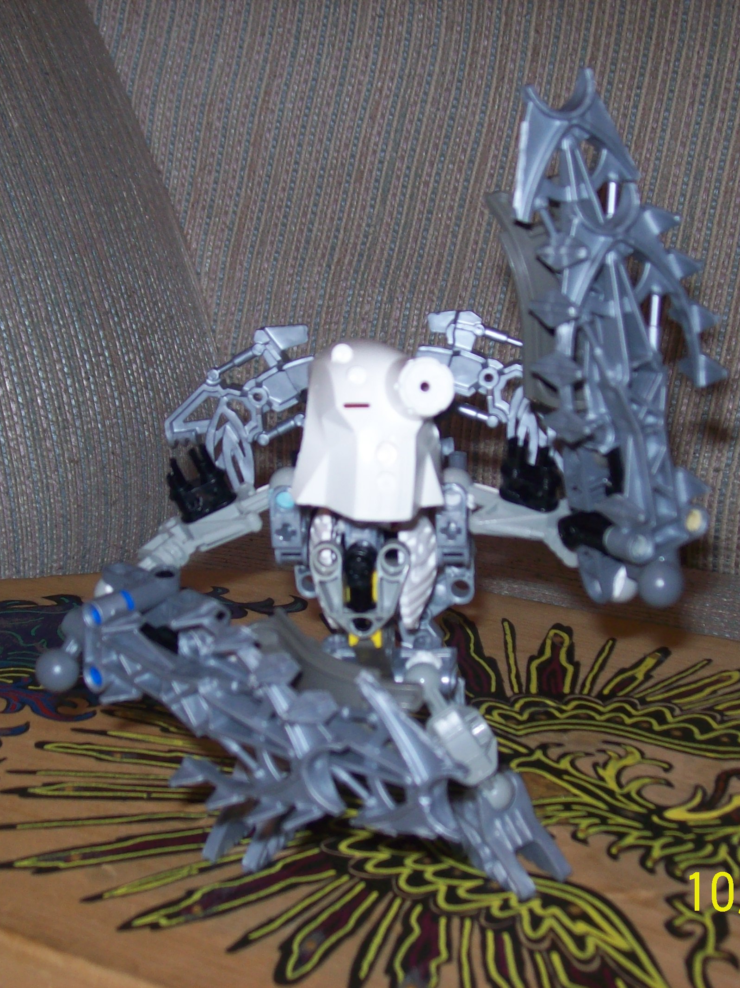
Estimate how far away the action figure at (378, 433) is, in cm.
39.7
